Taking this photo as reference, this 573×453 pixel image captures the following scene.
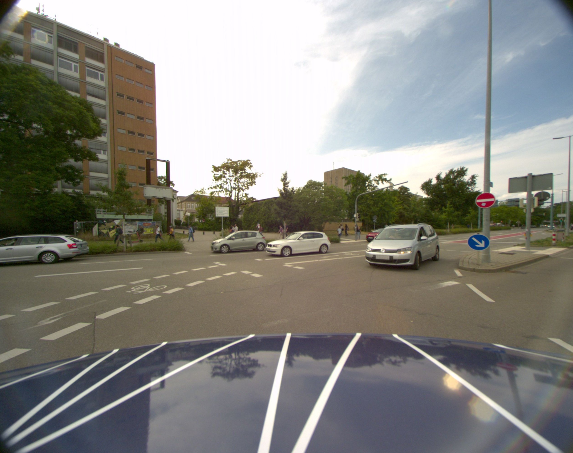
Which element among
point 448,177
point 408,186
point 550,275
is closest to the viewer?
point 550,275

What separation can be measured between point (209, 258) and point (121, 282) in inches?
207

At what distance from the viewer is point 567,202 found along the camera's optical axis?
24804mm

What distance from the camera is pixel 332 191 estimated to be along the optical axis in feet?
97.6

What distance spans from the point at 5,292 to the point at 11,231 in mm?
32140

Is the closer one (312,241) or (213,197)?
(312,241)

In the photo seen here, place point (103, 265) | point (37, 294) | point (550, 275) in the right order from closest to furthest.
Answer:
point (37, 294), point (550, 275), point (103, 265)

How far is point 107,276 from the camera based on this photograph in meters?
7.84

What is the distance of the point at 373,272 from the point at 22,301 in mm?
9922

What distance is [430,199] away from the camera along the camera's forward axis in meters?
62.8

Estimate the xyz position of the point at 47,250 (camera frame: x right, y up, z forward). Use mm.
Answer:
(-11693, -1179, 10289)

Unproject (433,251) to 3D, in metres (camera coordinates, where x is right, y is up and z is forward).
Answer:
(6.43, -1.08, 8.90)

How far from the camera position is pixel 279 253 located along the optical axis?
11.7 meters

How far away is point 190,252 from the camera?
1554 centimetres

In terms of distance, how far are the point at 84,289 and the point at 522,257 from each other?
674 inches

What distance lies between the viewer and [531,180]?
39.7 ft

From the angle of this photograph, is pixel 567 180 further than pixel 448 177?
No

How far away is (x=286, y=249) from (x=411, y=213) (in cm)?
2674

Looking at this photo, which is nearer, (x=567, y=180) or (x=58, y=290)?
(x=58, y=290)

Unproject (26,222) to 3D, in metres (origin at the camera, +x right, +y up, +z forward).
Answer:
(-28.88, 0.37, 23.41)

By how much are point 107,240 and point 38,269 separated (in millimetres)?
12862

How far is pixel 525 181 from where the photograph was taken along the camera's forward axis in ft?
40.5

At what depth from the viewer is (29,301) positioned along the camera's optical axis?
5159mm
